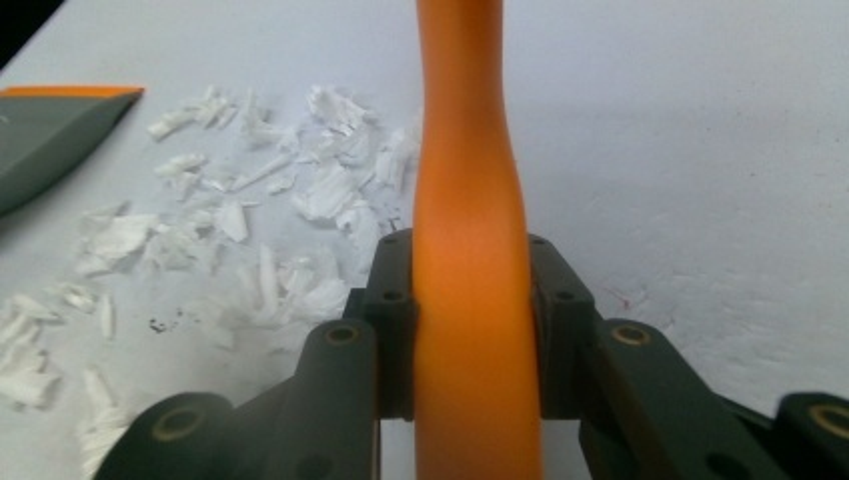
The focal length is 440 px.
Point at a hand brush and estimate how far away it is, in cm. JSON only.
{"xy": [471, 249], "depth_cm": 8.2}
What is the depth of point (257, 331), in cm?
19.1
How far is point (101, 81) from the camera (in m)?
0.351
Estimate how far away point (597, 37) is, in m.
0.221
